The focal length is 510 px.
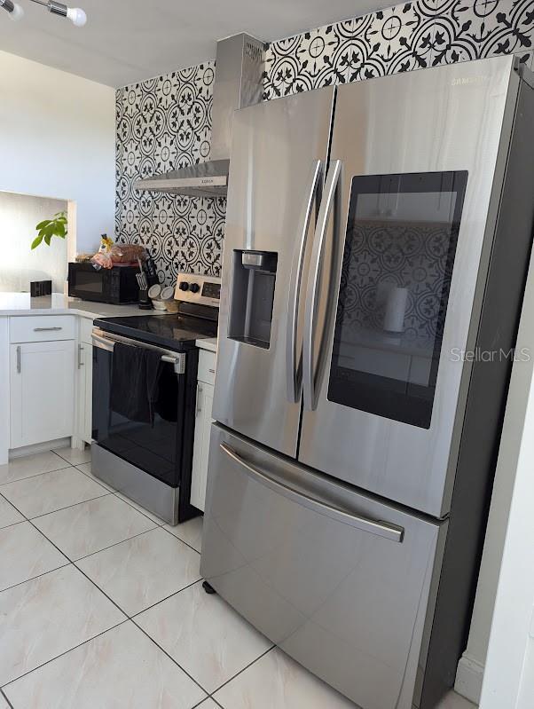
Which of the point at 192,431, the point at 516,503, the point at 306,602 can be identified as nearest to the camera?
the point at 516,503

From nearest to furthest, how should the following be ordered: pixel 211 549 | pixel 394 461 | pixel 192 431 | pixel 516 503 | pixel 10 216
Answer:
pixel 516 503 < pixel 394 461 < pixel 211 549 < pixel 192 431 < pixel 10 216

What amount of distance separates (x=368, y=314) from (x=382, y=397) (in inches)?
9.0

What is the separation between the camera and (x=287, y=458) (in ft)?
5.35

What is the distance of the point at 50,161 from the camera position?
3.35m

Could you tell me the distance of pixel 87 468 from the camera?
2.95 metres

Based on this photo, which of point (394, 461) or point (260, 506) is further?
point (260, 506)

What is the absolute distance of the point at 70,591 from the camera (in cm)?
193

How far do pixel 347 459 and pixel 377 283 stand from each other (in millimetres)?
499

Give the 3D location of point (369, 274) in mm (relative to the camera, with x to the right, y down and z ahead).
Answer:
(279, -218, 1384)

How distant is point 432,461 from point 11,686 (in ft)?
4.57

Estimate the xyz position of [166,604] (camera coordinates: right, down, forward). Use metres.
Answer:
(-0.38, 0.94, 1.91)

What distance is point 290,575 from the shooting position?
1.63 metres

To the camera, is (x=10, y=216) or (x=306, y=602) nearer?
(x=306, y=602)

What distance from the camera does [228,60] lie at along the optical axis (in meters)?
2.62

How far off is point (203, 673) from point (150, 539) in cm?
79

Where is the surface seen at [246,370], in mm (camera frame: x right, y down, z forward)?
(-70, 54, 1708)

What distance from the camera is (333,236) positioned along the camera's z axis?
1.42 meters

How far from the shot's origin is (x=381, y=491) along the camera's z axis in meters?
1.38

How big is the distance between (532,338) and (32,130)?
10.5 feet

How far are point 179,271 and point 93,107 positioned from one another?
1.35m

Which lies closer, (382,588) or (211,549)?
(382,588)

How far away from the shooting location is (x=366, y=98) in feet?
4.35
